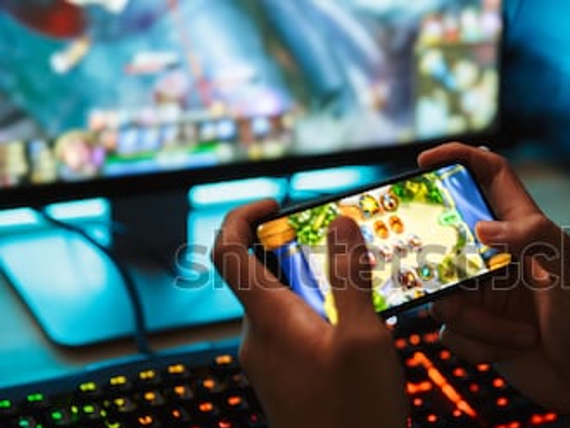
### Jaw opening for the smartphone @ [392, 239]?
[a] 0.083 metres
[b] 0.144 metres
a

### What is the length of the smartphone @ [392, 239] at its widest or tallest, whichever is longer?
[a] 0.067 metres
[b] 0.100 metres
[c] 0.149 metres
c

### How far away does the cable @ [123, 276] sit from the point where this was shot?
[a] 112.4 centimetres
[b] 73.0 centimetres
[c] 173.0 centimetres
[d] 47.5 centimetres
a

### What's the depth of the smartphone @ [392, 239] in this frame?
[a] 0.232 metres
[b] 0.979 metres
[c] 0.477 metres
b

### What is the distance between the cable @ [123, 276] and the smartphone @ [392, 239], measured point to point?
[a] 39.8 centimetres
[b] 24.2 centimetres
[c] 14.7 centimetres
b

